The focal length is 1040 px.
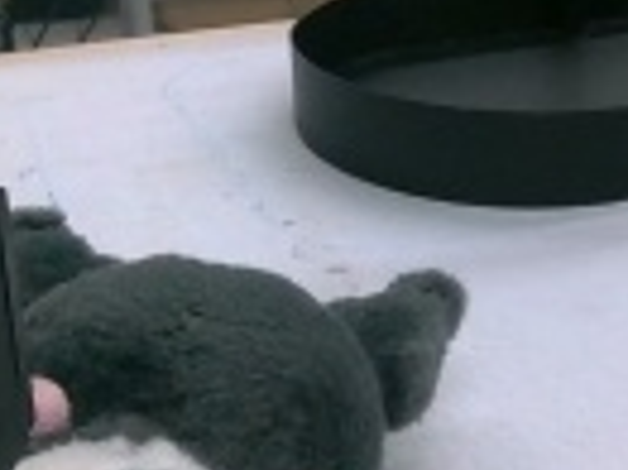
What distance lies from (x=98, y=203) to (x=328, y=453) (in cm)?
18.3

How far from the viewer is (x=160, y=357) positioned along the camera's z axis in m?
0.146

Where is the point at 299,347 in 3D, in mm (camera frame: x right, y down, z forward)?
(-2, 16, 154)

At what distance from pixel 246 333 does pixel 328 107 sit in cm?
18.0

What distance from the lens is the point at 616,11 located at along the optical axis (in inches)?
18.04

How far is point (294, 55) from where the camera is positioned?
1.106 ft

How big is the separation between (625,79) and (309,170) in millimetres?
147

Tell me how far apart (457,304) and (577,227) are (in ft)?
0.333

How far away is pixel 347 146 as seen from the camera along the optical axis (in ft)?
1.059

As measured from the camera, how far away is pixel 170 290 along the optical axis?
6.17 inches

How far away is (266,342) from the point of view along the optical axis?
15.2cm

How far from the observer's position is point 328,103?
323 mm

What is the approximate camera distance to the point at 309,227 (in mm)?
297

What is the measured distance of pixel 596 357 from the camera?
234 mm

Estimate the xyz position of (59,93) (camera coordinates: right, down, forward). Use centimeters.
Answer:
(-9.5, -5.4, 40.4)

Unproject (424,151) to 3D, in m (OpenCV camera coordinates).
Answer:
(0.033, -0.025, 0.302)
